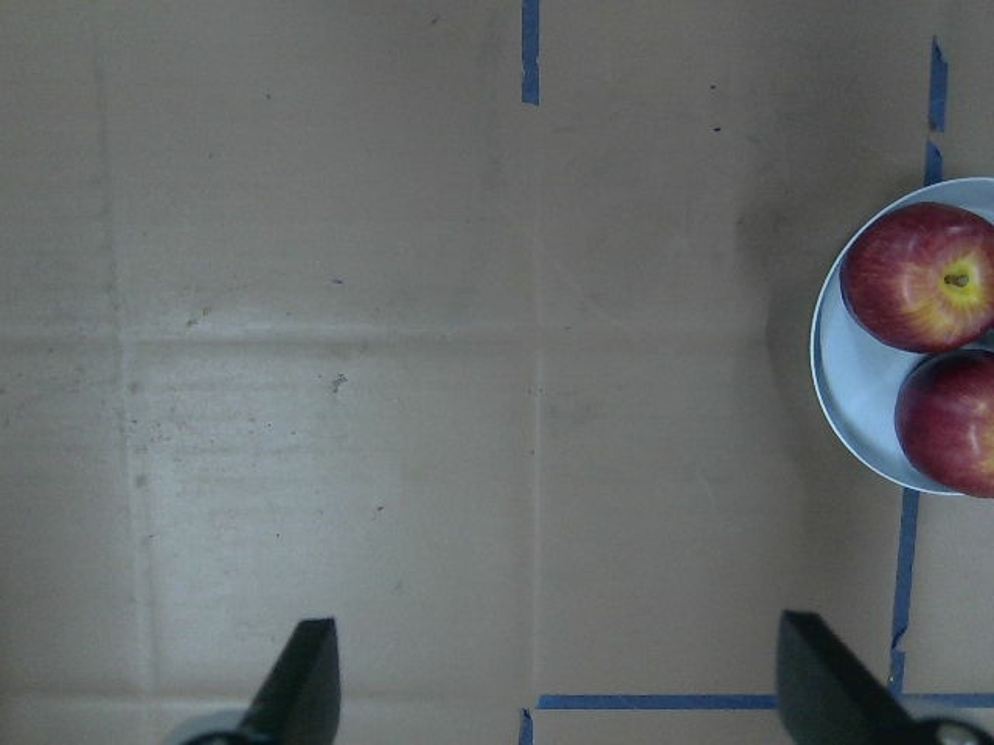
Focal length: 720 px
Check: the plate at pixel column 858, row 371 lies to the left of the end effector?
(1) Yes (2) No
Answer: (2)
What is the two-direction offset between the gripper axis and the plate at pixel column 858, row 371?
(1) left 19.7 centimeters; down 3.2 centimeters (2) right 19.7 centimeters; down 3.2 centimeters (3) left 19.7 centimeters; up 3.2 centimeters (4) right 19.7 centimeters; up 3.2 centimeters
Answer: (4)
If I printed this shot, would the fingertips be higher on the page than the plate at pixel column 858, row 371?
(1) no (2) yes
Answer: (1)
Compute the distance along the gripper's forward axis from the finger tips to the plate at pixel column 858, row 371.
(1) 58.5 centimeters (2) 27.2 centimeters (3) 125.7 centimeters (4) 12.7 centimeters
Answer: (2)
